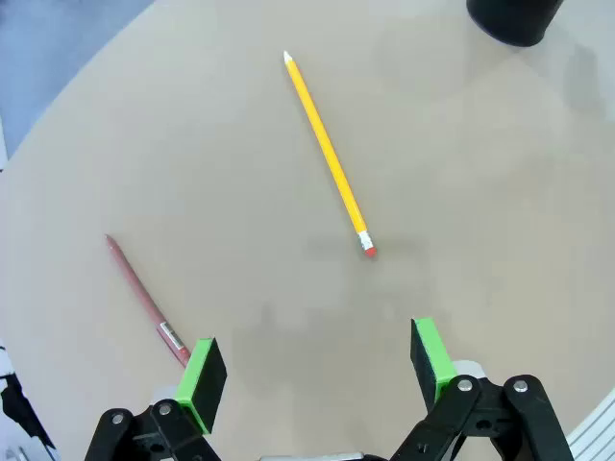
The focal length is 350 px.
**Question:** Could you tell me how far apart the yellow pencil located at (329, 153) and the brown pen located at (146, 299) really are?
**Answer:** 19.4 cm

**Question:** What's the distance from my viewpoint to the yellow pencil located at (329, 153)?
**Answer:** 25.6 cm

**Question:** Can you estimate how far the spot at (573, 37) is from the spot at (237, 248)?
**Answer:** 38.3 cm

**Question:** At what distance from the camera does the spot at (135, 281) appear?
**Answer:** 27.7 cm

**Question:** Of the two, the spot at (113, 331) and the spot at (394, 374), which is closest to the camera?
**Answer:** The spot at (394, 374)

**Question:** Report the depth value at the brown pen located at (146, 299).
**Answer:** 27.4 cm

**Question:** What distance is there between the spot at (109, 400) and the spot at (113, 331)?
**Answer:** 7.3 cm

